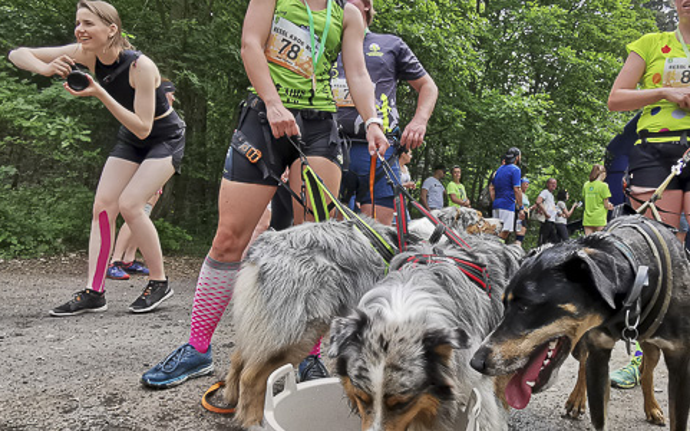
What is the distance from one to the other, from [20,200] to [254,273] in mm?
6875

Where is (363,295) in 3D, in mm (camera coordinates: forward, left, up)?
(2264, -97, -367)

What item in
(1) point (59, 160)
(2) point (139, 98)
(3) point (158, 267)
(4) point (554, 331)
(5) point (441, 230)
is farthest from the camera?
(1) point (59, 160)

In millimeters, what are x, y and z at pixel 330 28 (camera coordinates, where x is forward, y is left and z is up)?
(2840, 59, 1029)

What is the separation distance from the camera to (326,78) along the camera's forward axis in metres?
2.93

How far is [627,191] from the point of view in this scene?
2.74m

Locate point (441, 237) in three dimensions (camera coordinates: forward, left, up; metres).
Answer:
(2.95, -0.59, -0.14)

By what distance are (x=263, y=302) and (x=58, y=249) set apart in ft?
20.4

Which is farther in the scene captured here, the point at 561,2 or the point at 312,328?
the point at 561,2

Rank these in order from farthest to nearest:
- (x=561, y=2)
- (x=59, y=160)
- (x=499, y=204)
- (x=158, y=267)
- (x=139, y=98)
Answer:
1. (x=561, y=2)
2. (x=499, y=204)
3. (x=59, y=160)
4. (x=158, y=267)
5. (x=139, y=98)

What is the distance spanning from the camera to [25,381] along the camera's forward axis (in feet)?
9.44

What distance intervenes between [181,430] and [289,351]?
2.03 ft

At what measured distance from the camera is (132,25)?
27.7ft

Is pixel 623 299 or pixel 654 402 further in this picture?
pixel 654 402

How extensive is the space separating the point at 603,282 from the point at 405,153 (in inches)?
79.1

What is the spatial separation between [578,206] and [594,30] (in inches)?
210

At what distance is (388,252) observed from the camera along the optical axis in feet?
8.67

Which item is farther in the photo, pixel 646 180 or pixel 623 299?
pixel 646 180

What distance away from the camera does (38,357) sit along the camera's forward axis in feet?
10.8

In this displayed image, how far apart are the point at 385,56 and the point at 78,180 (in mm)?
6451

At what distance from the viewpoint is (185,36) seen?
8.10 m

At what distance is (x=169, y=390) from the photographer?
2.80m

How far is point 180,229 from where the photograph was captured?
28.2ft
